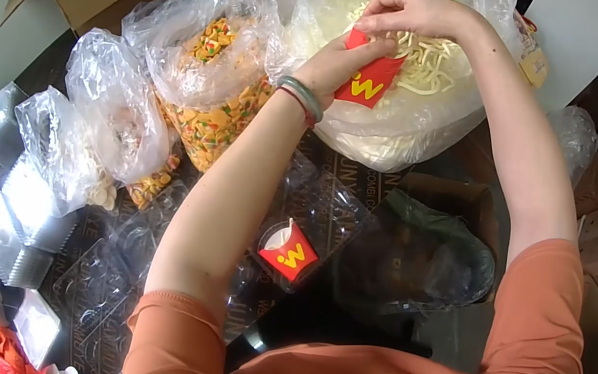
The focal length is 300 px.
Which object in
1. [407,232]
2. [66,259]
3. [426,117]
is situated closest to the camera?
[426,117]

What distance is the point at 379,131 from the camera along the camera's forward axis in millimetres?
347

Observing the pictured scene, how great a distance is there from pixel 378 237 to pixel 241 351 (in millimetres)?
545

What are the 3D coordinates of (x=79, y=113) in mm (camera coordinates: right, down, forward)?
(-425, -125, 443)

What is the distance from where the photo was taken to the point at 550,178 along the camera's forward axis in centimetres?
20.5

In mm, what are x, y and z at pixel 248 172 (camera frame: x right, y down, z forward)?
(-48, -14, 282)

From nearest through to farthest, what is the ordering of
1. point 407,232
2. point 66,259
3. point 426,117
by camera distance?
point 426,117 → point 66,259 → point 407,232

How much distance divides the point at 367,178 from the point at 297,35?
0.960 ft

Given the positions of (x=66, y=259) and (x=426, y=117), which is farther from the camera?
(x=66, y=259)

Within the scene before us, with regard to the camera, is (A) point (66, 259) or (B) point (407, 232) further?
(B) point (407, 232)

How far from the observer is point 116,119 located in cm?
47.7

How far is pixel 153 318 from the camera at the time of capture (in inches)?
7.98

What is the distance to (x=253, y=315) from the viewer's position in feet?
1.574

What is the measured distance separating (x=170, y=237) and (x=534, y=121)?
0.352 meters

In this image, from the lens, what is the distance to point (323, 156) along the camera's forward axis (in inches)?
22.58

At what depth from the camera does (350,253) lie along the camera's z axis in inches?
35.96

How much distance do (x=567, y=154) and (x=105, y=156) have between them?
5.256 feet

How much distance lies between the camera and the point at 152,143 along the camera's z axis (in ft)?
1.489

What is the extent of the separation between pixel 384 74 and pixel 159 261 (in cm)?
32.0

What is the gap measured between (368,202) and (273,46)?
1.075 ft

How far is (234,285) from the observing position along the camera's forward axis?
48.3cm

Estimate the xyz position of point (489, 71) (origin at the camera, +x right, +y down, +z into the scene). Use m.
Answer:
(0.182, -0.110, 0.229)
